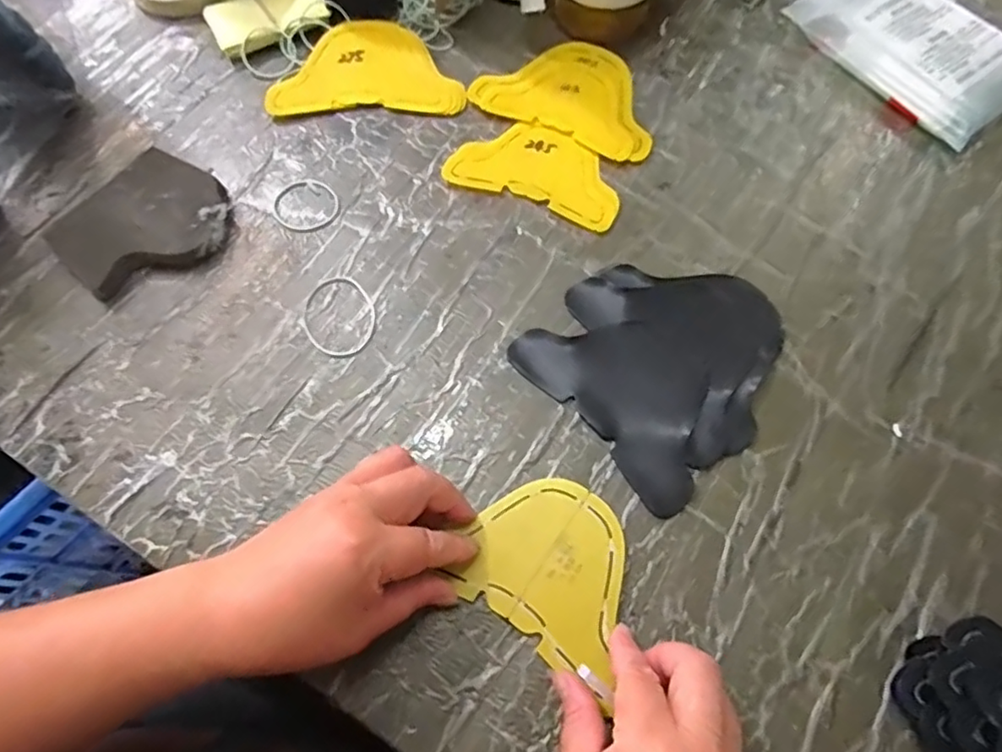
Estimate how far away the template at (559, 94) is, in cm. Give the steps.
Edges: (476, 78), (652, 147)
Real span ≈ 15.0 cm
Span in the image = √((652 − 476)² + (147 − 78)²) = 189 px
Focal length ≈ 620 px
Distance from the camera = focal length × real span / span in the image = 620 × 15.0 / 189 = 49.2 cm
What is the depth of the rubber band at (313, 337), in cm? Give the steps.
Edges: (338, 276), (338, 358)
Real span ≈ 5.5 cm
Span in the image = 358 − 276 = 82 px
Distance from the camera = focal length × real span / span in the image = 620 × 5.5 / 82 = 41.6 cm
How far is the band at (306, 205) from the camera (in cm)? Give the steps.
Edges: (272, 206), (340, 205)
Real span ≈ 5.0 cm
Span in the image = √((340 − 272)² + (206 − 205)²) = 68 px
Distance from the camera = focal length × real span / span in the image = 620 × 5.0 / 68 = 45.6 cm
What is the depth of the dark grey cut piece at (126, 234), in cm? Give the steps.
Edges: (81, 283), (216, 178)
Real span ≈ 12.0 cm
Span in the image = √((216 − 81)² + (283 − 178)²) = 171 px
Distance from the camera = focal length × real span / span in the image = 620 × 12.0 / 171 = 43.5 cm
